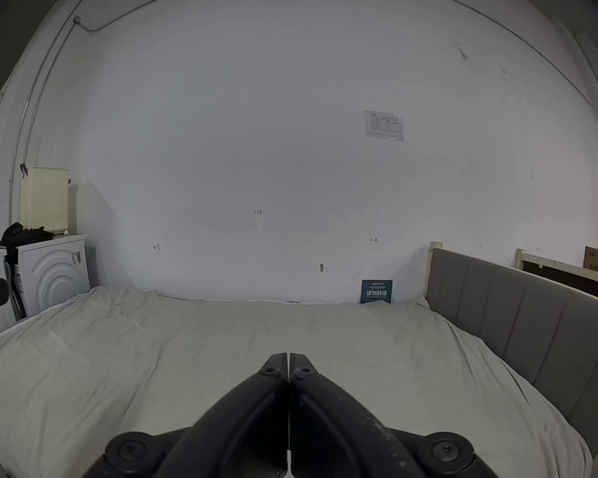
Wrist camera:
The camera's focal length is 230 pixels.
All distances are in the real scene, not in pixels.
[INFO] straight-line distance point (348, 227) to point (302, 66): 982 mm
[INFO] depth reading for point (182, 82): 1108 mm
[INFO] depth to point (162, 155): 1158 mm
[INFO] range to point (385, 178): 1140 mm
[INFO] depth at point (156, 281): 1215 mm
